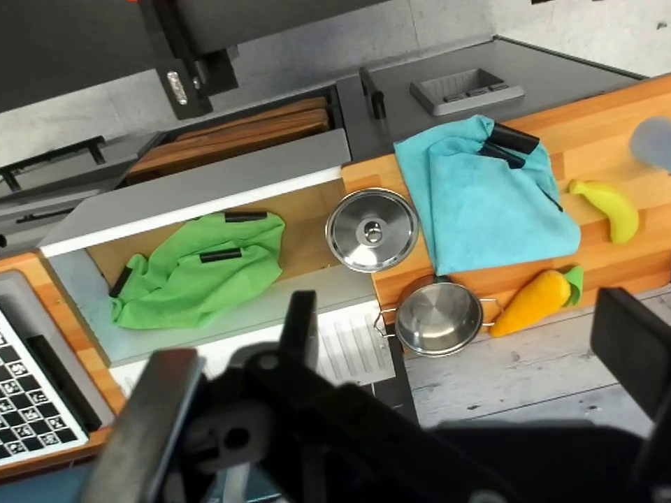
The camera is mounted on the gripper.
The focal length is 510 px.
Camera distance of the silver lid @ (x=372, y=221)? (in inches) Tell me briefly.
Measured from the camera, the silver lid @ (x=372, y=221) is 21.4 inches away.

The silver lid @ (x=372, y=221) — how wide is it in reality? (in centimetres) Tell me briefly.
The estimated width of the silver lid @ (x=372, y=221) is 9.7 centimetres.

